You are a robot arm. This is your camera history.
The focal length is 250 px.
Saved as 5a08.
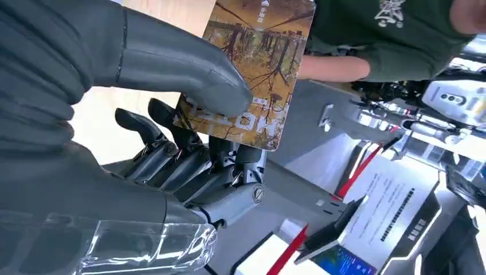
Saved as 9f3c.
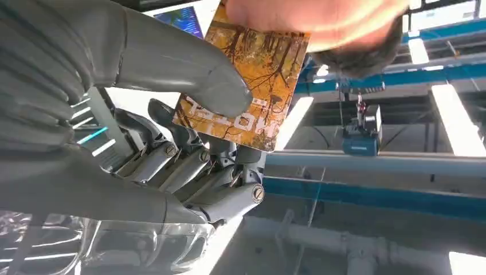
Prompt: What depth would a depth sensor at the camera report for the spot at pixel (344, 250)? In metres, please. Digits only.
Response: 1.79

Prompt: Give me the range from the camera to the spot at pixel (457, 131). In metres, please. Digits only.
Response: 2.07

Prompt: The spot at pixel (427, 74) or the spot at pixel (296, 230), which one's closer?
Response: spot at pixel (296, 230)

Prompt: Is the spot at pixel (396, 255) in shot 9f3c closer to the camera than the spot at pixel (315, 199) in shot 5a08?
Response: Nope.

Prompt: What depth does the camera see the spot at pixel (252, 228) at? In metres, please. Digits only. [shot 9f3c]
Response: 2.15

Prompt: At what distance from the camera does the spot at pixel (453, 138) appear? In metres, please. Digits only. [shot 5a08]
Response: 1.69

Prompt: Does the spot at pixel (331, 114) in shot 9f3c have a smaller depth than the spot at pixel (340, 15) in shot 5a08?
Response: Nope.

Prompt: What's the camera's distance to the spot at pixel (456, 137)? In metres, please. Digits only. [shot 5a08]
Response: 1.68

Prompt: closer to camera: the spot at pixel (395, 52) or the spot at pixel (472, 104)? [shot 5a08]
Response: spot at pixel (395, 52)

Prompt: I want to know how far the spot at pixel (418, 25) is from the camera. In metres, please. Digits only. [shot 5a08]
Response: 0.72

